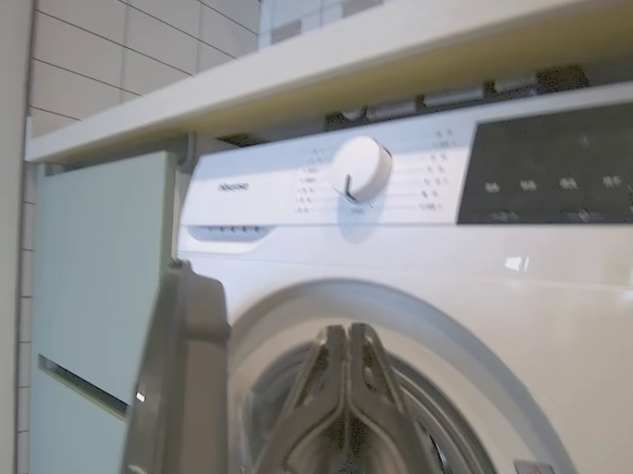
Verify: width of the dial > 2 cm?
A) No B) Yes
B
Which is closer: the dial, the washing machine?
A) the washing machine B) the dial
A
